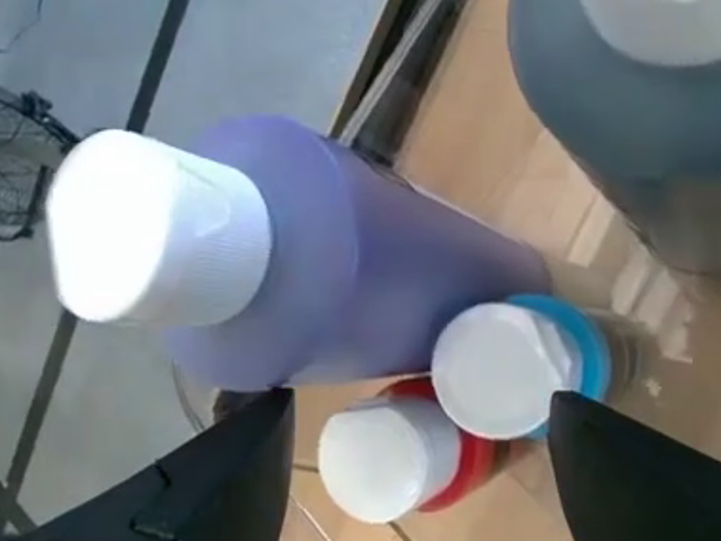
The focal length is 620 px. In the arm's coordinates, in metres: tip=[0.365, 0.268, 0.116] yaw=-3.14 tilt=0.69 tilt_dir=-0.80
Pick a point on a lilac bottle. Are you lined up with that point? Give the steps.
Lilac bottle: at (250, 244)
Where the gripper would land if it went straight down: (458, 412)
Gap right in the picture ~ -0.012 m
Gap up in the picture ~ 0.027 m
Picture right, in the arm's axes = (cos(yaw), sin(yaw)) = (cos(-3.14), sin(-3.14)) = (-1.000, -0.002)
Picture up, in the arm's axes = (-sin(yaw), cos(yaw)) = (0.002, -1.000)
Move = gap right * picture right + gap up * picture up = -0.012 * (-1.000, -0.002) + 0.027 * (0.002, -1.000) = (0.012, -0.027) m
Goal = tip + move = (0.365, 0.268) + (0.012, -0.027) = (0.377, 0.241) m
Length of the move = sqrt(0.012**2 + (-0.027)**2) = 0.030 m
Lined up (within 0.02 m)? 0.030 >= 0.02, so no
